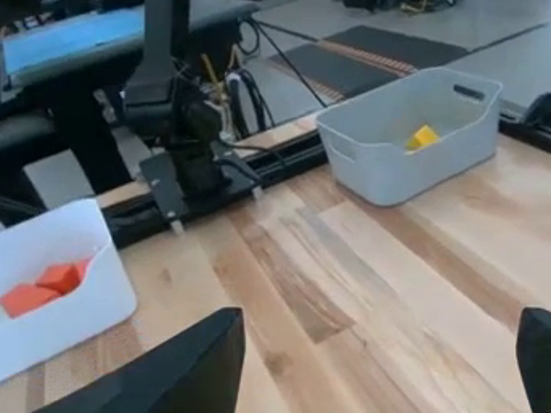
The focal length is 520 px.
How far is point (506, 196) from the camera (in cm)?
55.8
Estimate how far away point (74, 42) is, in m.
1.002
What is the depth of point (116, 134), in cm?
101.7
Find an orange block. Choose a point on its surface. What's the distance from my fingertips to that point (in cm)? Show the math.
Where the fingertips would meet: at (385, 331), depth ≈ 10.9 cm
Orange block: at (26, 296), depth ≈ 52.0 cm
Forward = object depth - fingertip depth = 52.0 - 10.9 = 41.1 cm
Right of the fingertips ≈ -31.9 cm
Down from the fingertips ≈ 3.6 cm
Total distance = √(forward² + right² + down²) = √(41.1² + (-31.9)² + 3.6²) = 52.2 cm
